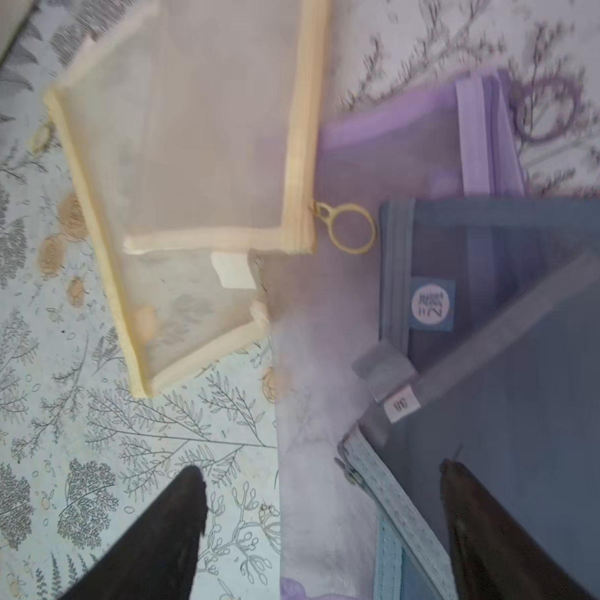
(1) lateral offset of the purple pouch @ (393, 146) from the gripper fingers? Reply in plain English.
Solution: Estimate: 3.6 cm to the right.
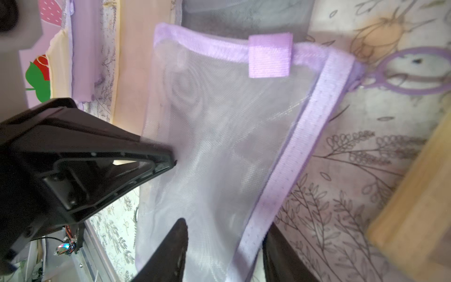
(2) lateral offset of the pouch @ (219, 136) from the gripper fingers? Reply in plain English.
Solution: Estimate: 0.3 cm to the left.
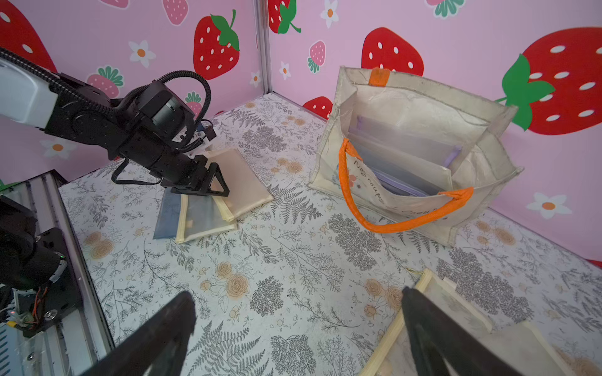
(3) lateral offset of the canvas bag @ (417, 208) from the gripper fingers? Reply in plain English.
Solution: Estimate: 18.0 cm to the right.
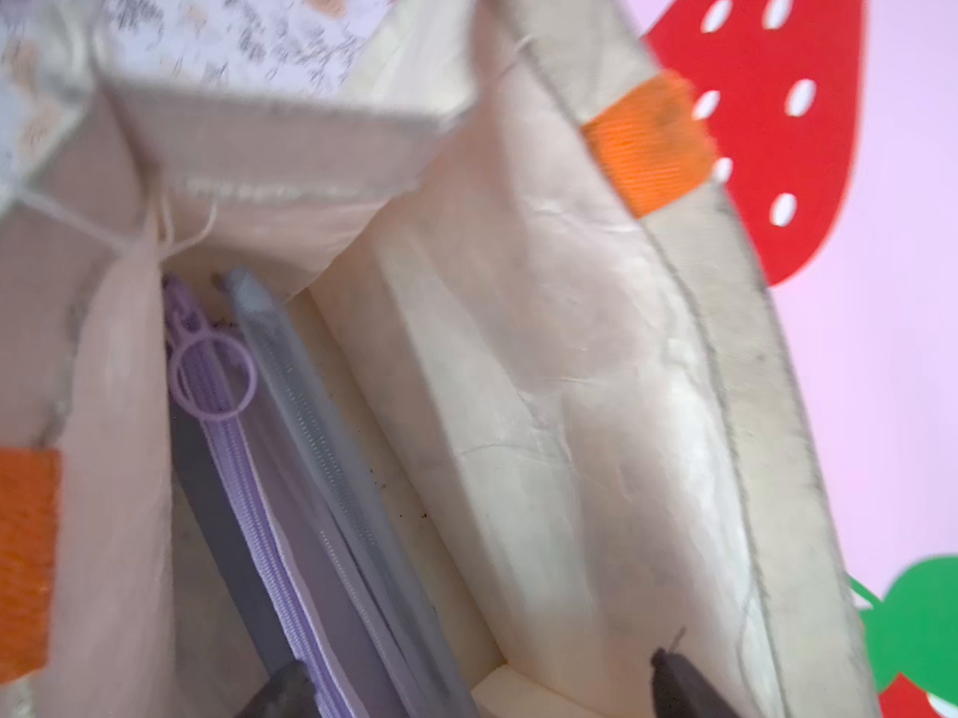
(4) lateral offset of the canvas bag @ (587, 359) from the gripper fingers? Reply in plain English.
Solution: Estimate: 4.9 cm to the right.
